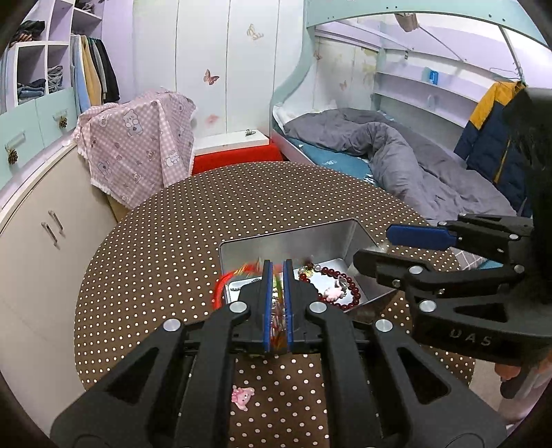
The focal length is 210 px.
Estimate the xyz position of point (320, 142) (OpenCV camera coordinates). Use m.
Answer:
(0.277, -0.457, 1.300)

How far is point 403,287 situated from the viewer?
93 millimetres

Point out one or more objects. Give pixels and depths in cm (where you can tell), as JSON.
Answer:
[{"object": "dark red bead bracelet", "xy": [345, 296]}, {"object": "small pink charm", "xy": [243, 398]}, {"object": "silver tin", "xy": [311, 241], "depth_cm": 21.8}, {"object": "red-cord bracelet", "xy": [218, 292]}]

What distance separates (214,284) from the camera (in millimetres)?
222

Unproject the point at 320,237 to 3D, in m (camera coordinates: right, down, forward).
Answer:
(0.045, 0.025, 0.219)

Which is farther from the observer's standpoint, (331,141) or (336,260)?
(331,141)

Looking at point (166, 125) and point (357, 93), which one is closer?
point (166, 125)

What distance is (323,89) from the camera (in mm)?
1684

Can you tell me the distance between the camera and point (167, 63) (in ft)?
3.692

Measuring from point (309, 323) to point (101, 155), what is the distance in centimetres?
116.0

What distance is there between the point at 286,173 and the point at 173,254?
0.875 ft

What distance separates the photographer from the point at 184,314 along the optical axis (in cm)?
18.9

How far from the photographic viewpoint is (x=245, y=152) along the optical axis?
4.767ft

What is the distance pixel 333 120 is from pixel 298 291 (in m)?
1.588

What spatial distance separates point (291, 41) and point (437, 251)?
1823mm

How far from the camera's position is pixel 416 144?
1117 millimetres

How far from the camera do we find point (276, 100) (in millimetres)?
1607

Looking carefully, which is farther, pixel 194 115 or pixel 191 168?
pixel 194 115
